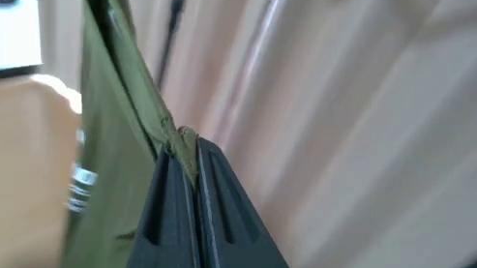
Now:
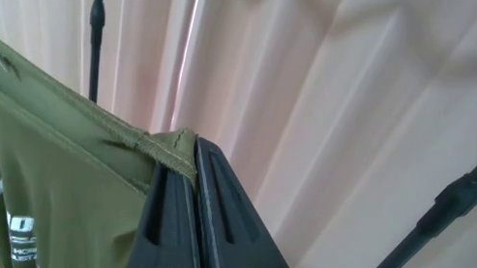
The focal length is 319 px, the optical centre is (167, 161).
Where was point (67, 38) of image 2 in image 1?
[138, 26]
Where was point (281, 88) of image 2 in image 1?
[354, 90]
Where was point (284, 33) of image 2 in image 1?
[367, 33]
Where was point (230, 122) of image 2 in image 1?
[295, 120]
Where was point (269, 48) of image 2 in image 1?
[348, 48]
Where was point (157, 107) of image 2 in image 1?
[219, 100]
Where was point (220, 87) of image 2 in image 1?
[288, 84]
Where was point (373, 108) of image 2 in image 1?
[459, 118]
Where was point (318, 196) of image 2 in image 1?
[380, 205]
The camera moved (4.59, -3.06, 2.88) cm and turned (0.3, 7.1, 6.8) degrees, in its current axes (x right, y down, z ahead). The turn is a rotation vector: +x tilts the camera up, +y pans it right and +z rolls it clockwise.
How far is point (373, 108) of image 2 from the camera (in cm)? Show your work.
Match in image 1: (459, 118)
Lens distortion: small
With the camera's turn undone = (459, 118) rotated by (-0.3, -7.1, -6.8) degrees = (387, 95)
Parallax in x = 387 - 373 = 14 px
Pixels from centre = 387 - 167 = 220 px
Depth = (focal length * move right - pixels from centre * move ahead) / parallax = (319 * 4.59 - 220 * 2.88) / 14 = (1464.21 - 633.6) / 14 = 830.61 / 14 = 59.3 cm
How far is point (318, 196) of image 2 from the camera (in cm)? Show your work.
Match in image 1: (380, 205)
Lens distortion: small
With the camera's turn undone = (380, 205) rotated by (-0.3, -7.1, -6.8) degrees = (331, 182)
Parallax in y = 182 - 196 = -14 px
Pixels from centre = 182 - 161 = 21 px
Depth = (focal length * move down - pixels from centre * move ahead) / parallax = (319 * (-3.06) - 21 * 2.88) / (-14) = (-976.14 - 60.48) / (-14) = -1036.62 / (-14) = 74.0 cm
